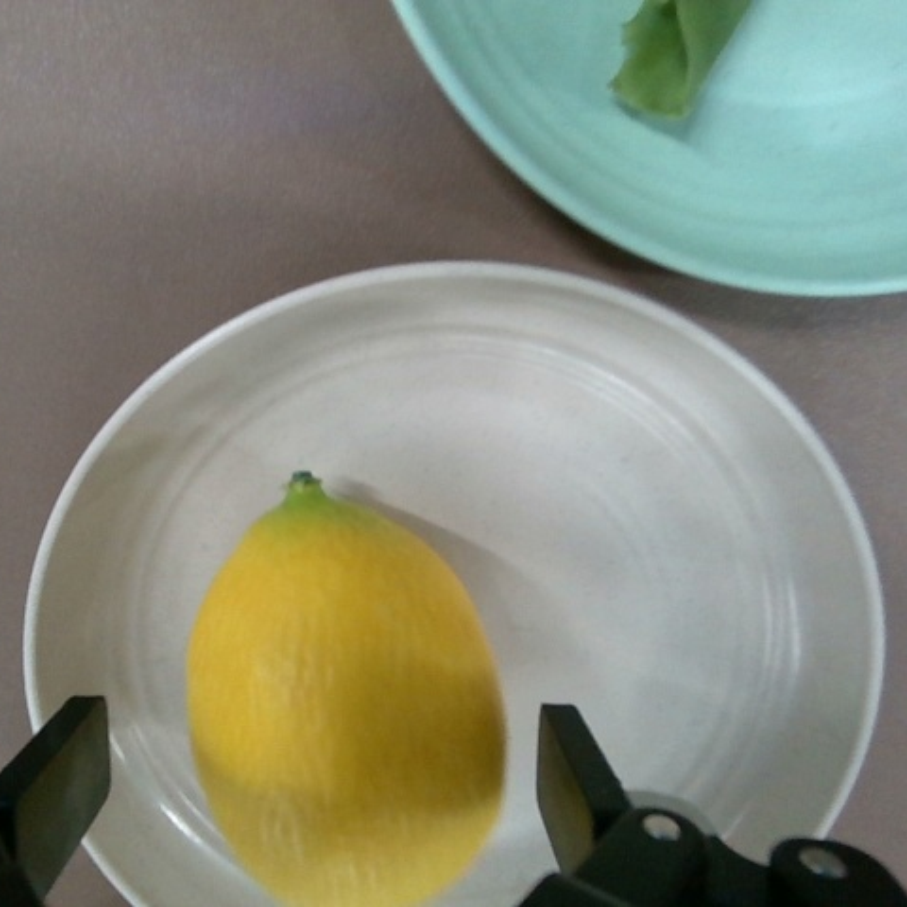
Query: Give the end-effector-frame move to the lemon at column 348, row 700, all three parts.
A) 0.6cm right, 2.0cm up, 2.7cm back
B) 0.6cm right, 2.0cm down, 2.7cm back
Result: A)
